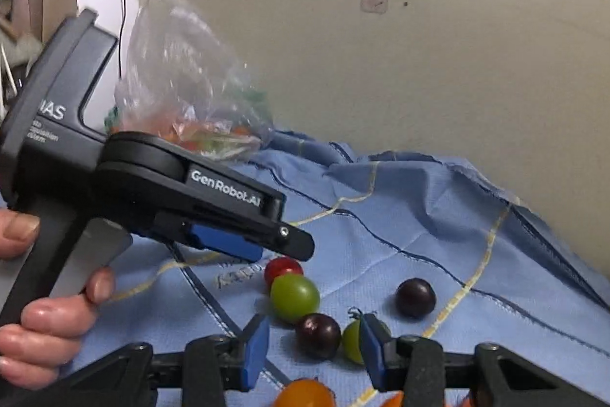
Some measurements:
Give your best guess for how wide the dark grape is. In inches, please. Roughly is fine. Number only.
1
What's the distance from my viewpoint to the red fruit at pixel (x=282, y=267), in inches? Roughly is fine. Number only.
9
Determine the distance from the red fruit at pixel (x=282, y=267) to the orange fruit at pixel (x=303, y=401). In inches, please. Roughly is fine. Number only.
4
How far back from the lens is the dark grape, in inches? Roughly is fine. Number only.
8
